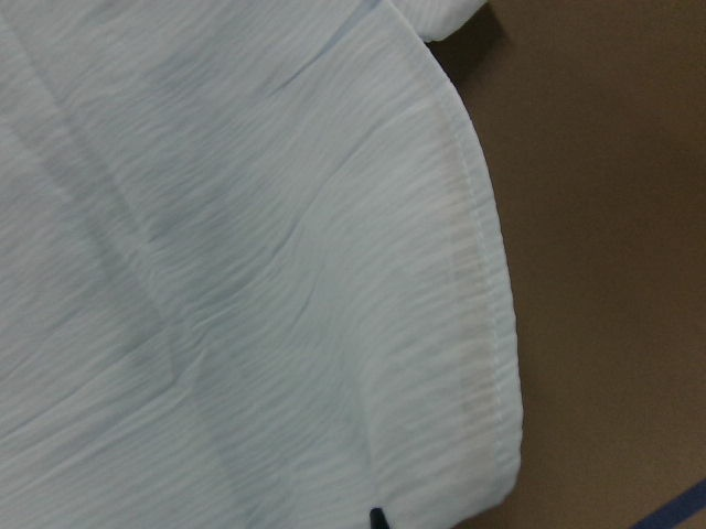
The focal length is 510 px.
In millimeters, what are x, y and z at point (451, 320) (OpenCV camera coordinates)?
(36, 21, 189)

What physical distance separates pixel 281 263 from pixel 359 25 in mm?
114

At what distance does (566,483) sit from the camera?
0.222 m

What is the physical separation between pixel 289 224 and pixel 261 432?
9.7 centimetres

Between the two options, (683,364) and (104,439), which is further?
(104,439)

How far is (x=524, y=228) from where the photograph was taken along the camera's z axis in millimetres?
226

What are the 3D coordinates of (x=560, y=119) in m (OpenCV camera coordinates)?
(0.091, -0.063, 0.225)

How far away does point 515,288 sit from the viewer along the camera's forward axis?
22.6 centimetres

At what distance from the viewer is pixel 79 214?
0.248 m

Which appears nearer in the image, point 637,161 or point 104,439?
point 637,161

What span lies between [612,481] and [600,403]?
3.4 centimetres

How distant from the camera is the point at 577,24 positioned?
225 millimetres

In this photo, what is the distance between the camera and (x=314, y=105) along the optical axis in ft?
0.774

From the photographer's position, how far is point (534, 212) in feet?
0.741

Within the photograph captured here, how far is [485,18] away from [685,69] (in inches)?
3.49

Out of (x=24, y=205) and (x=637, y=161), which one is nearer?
(x=637, y=161)

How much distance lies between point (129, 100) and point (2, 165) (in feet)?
0.243

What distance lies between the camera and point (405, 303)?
199mm

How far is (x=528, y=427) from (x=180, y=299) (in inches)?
6.67

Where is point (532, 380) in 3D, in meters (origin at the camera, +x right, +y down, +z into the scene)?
(0.078, 0.052, 0.224)

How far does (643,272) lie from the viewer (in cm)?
22.0
